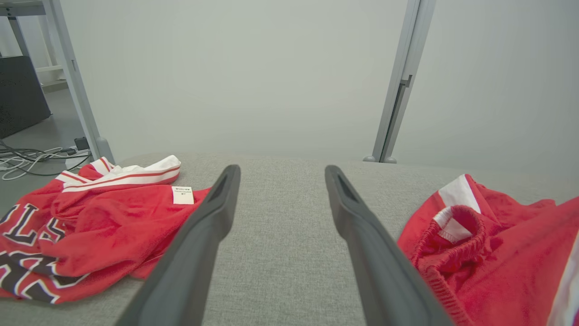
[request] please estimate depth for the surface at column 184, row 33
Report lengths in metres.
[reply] 0.612 metres
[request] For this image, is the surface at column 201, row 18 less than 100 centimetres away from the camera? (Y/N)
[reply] Y
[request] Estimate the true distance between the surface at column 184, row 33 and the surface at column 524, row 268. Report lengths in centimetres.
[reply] 79.5 centimetres
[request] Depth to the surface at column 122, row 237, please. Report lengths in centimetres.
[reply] 20.4 centimetres
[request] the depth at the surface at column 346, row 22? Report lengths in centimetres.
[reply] 57.5 centimetres
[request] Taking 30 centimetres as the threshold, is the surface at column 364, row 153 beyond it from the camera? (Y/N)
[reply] Y
